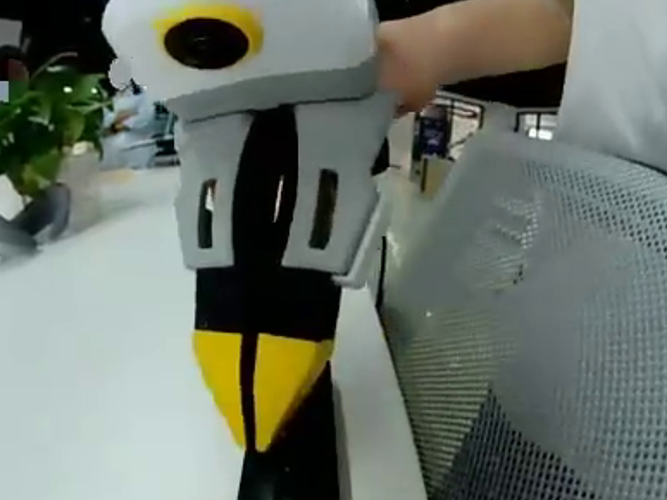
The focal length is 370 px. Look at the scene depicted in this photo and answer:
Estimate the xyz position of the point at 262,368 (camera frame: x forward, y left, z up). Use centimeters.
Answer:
(11.8, 2.4, -4.0)

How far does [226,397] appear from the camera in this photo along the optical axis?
12.2 cm

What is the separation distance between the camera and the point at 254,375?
0.119 metres

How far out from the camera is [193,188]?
130mm

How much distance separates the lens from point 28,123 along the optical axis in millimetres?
387

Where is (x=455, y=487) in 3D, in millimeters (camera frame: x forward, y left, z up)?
(136, -61, -105)

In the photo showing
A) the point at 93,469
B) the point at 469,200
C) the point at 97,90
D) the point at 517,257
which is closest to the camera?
the point at 93,469

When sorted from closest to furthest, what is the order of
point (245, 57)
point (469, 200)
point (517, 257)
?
point (245, 57), point (517, 257), point (469, 200)

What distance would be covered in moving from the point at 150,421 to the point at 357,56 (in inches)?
6.91

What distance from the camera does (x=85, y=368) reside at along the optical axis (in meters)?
0.178

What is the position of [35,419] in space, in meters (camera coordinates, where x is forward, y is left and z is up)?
(0.130, 0.160, -0.082)

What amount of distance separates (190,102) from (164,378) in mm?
148

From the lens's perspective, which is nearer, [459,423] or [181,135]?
[181,135]

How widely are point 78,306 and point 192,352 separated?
140mm

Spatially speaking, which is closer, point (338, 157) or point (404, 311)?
point (338, 157)

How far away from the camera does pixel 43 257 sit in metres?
0.370

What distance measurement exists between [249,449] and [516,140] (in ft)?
0.783

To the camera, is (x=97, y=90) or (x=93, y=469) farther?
(x=97, y=90)

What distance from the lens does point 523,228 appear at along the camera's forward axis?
0.185m

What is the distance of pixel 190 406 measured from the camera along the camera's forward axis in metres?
0.161

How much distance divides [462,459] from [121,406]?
17.6 cm

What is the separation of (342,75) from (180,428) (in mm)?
161

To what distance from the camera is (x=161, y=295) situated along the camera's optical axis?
276mm
